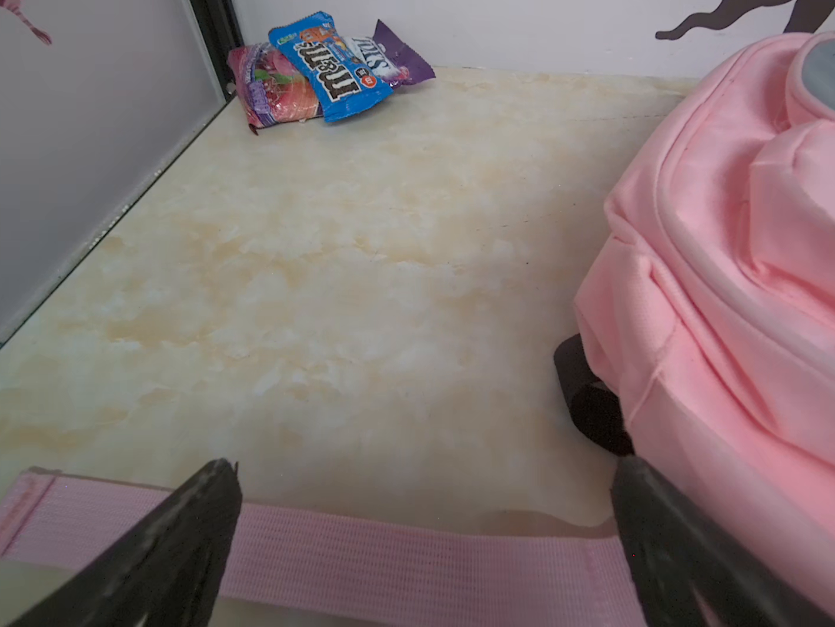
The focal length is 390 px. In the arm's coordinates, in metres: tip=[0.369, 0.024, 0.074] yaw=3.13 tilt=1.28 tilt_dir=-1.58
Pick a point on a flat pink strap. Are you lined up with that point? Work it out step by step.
Flat pink strap: at (401, 556)
Spot straight below the gripper: (420, 553)
Offset right in the image ~ -0.007 m
Offset up in the image ~ -0.001 m
Image right, in the arm's axes = (cos(yaw), sin(yaw)) = (cos(3.13), sin(3.13)) = (-1.000, 0.012)
Image up, in the arm's axes = (-sin(yaw), cos(yaw)) = (-0.012, -1.000)
Move = offset right * image right + offset up * image up = -0.007 * (-1.000, 0.012) + (-0.001) * (-0.012, -1.000) = (0.007, 0.001) m
New position = tip + move = (0.369, 0.024) + (0.007, 0.001) = (0.376, 0.025) m
Distance to move = sqrt(0.007**2 + 0.001**2) = 0.007 m
Lined up (within 0.02 m)? 0.007 < 0.02, so yes
